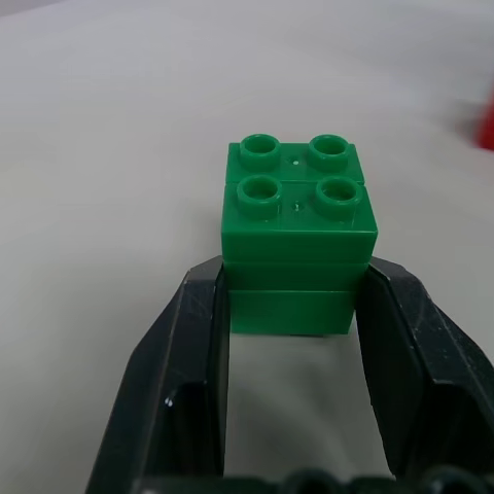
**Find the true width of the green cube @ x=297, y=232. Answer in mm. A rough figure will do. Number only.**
31

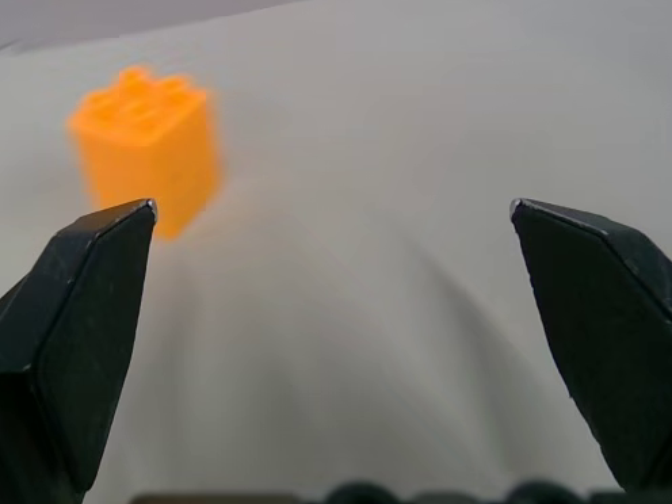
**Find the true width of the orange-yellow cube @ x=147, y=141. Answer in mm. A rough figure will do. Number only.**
52

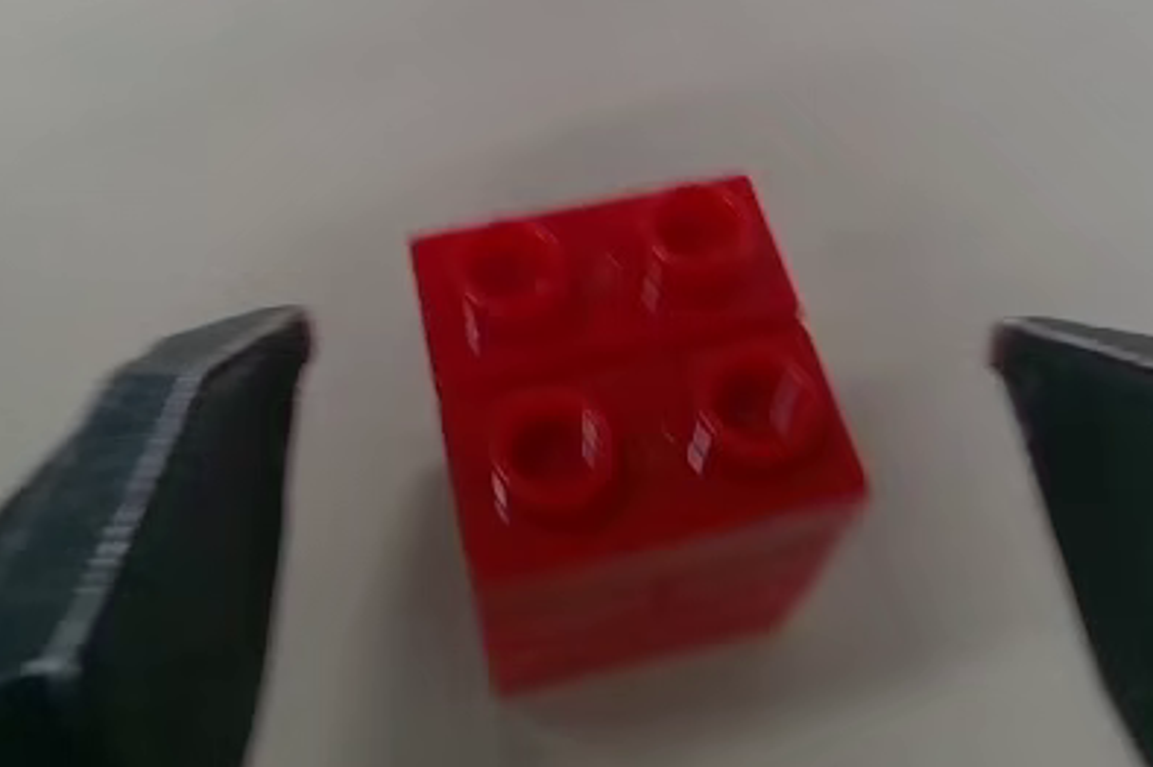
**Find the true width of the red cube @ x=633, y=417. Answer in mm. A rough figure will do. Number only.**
32

